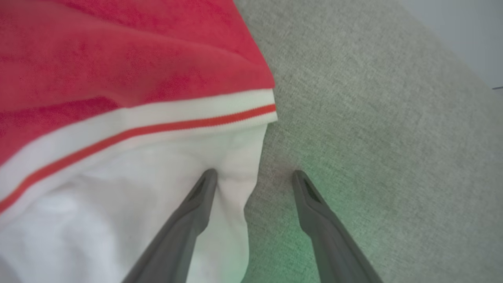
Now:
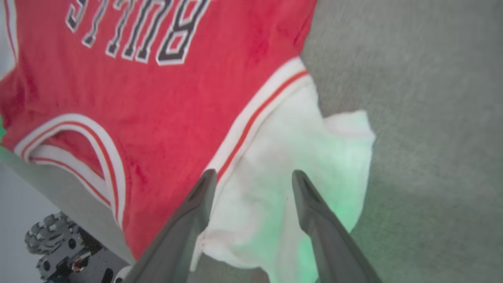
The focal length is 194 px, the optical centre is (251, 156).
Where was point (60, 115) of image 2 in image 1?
out of view
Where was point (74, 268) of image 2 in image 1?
out of view
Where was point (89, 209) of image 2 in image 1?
out of view
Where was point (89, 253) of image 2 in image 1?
out of view
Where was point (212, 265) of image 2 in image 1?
out of view
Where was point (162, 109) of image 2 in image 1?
out of view
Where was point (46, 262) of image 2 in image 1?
out of view
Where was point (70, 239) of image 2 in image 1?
out of view
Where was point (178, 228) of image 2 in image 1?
on the gripper
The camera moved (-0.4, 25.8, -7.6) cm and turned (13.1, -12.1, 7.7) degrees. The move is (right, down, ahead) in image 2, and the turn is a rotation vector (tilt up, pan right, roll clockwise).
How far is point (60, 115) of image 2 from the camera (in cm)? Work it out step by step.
Match in image 1: out of view, so can't triangulate
Estimated depth: about 18.3 cm
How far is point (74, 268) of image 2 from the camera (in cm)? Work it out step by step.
Match in image 1: out of view, so can't triangulate
Estimated depth: about 42.2 cm
